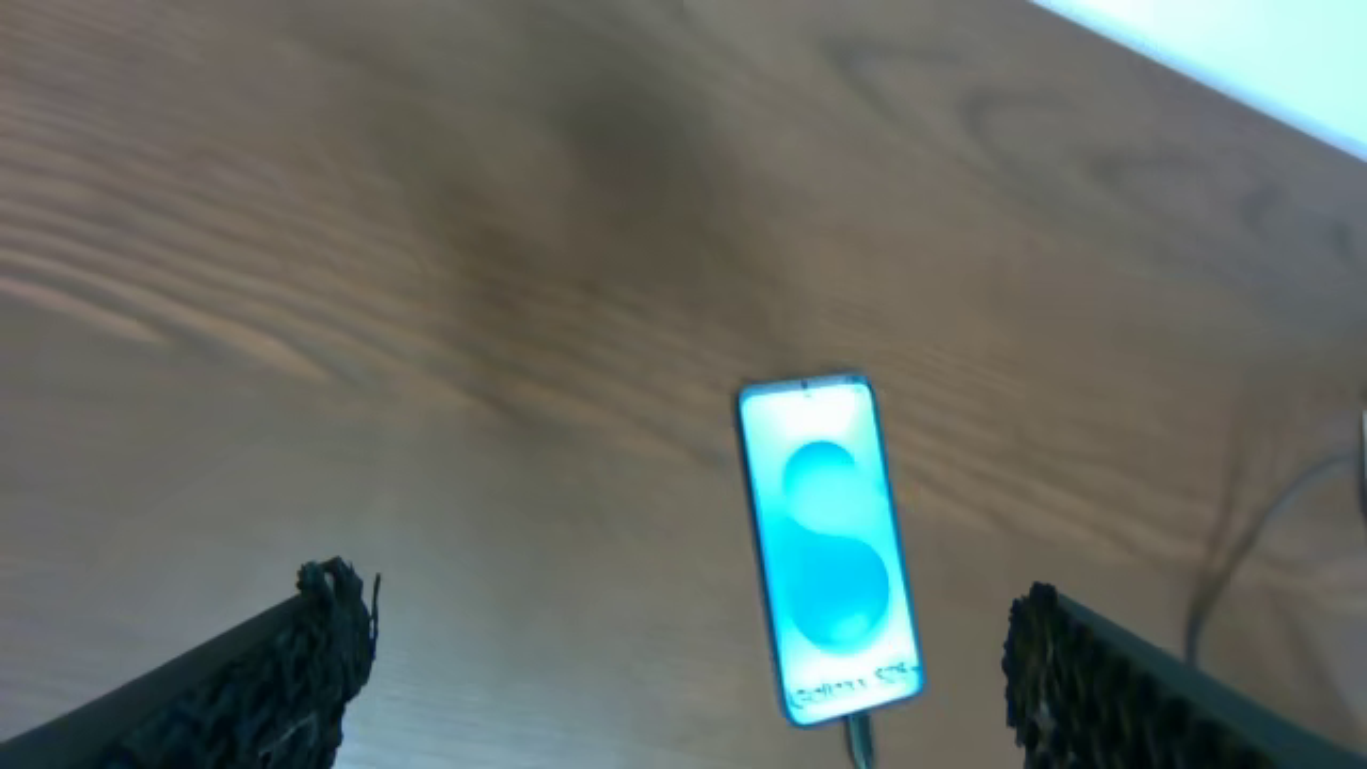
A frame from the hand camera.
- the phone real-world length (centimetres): 15.8
